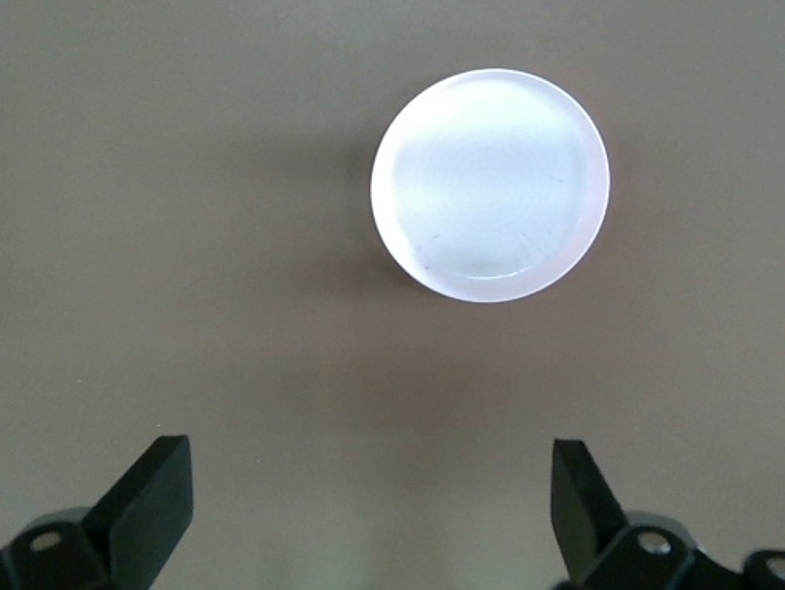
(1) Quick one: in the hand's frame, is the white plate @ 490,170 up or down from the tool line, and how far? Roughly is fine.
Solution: 0.07 m up.
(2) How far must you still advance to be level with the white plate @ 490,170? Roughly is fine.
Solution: About 0.33 m.
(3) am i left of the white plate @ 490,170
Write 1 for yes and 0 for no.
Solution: 1
